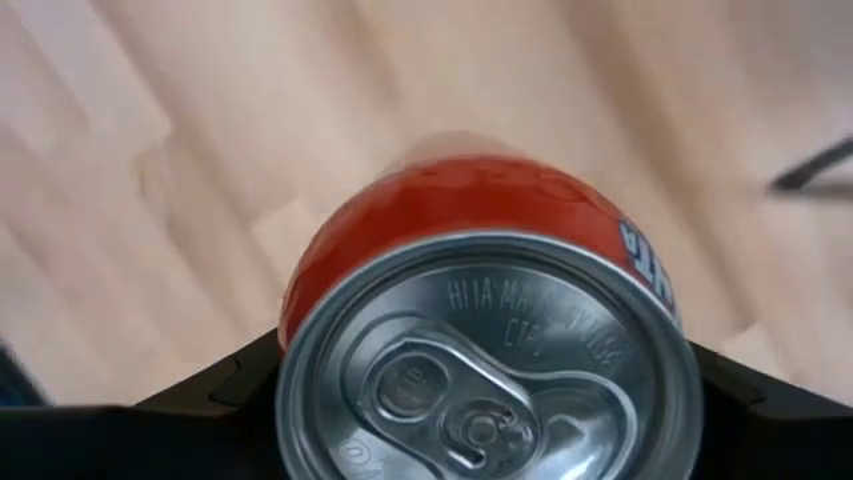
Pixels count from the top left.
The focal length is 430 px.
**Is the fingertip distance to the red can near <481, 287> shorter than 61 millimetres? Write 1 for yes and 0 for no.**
1

